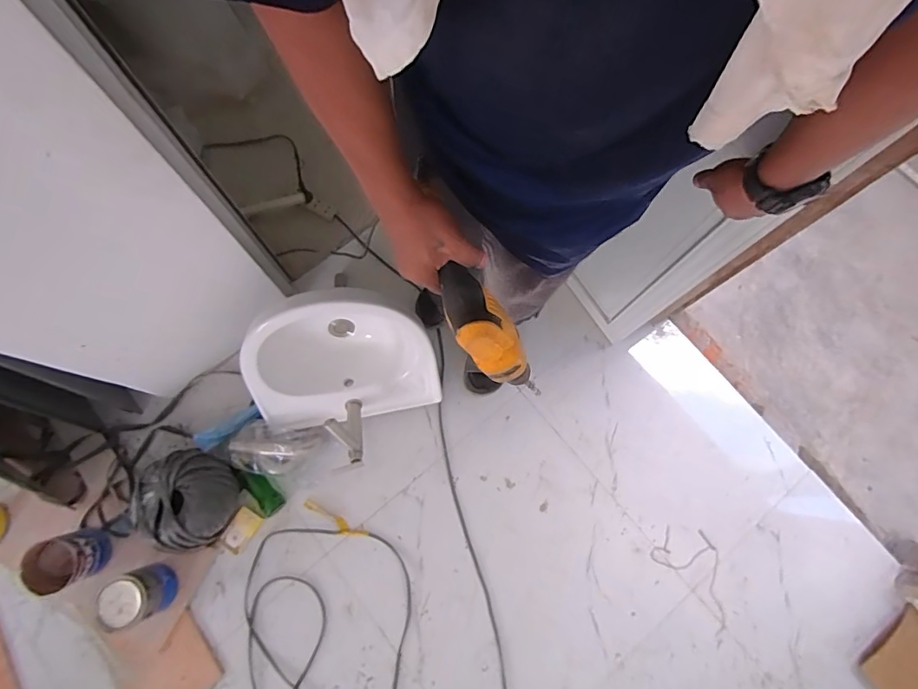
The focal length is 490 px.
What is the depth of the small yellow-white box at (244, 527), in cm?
112.1
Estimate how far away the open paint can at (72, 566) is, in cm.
103.2
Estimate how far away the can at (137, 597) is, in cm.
102.6
